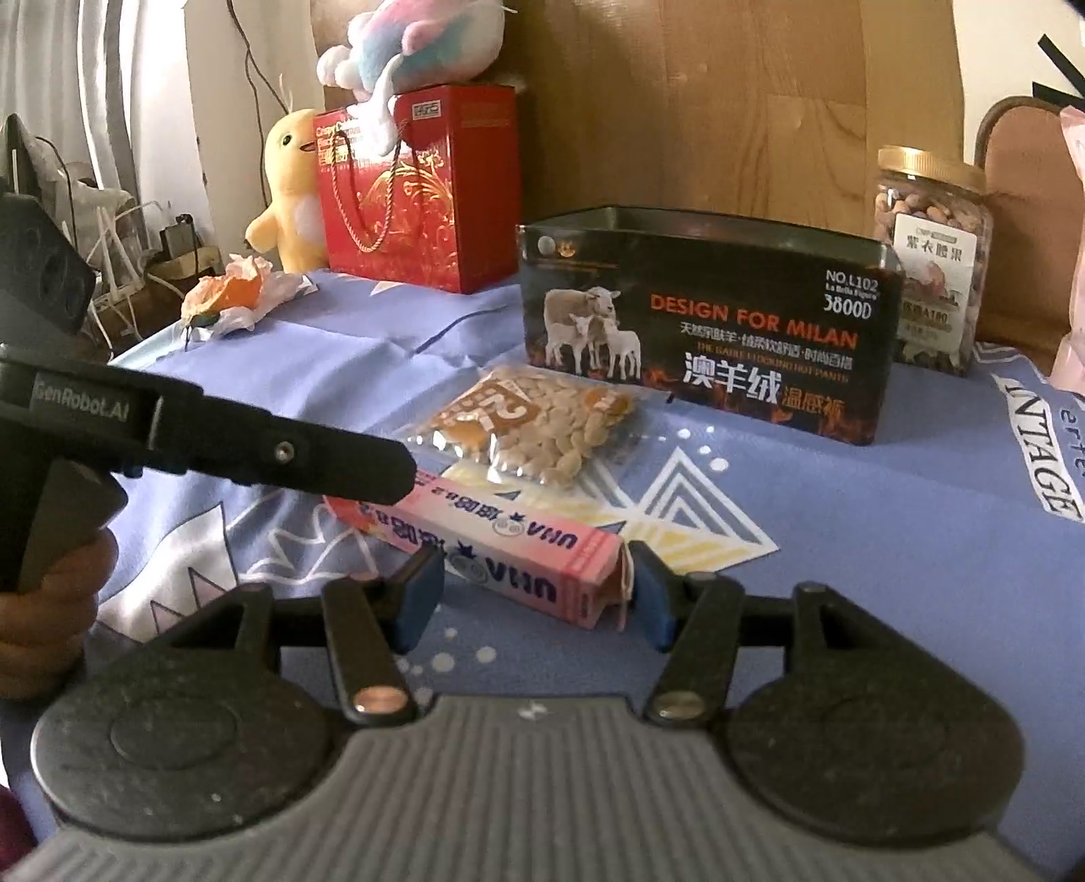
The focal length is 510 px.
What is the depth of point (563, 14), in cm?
35.7
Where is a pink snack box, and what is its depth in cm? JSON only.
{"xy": [563, 568], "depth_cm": 13.6}
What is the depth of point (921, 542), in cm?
14.4
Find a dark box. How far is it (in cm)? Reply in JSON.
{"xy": [766, 319], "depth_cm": 20.2}
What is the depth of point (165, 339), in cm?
44.1
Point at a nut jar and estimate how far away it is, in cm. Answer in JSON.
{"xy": [932, 216], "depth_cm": 22.8}
